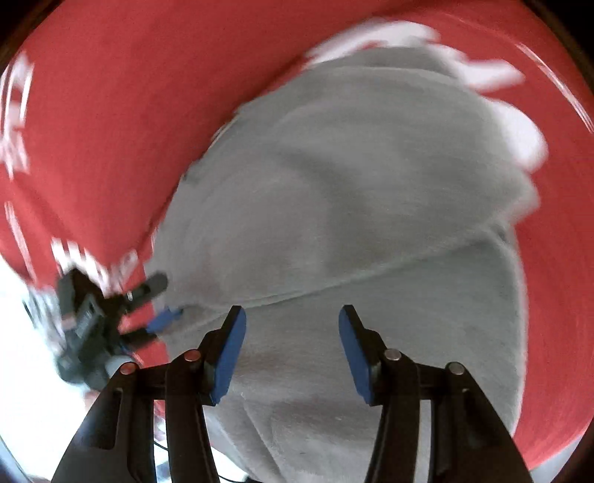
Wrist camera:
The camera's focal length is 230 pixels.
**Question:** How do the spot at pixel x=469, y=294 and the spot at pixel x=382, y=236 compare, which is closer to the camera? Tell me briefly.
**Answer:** The spot at pixel x=469, y=294.

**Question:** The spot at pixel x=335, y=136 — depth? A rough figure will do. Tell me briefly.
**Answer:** About 158 millimetres.

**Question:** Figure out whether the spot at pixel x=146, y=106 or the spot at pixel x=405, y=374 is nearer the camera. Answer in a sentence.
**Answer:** The spot at pixel x=405, y=374 is closer to the camera.

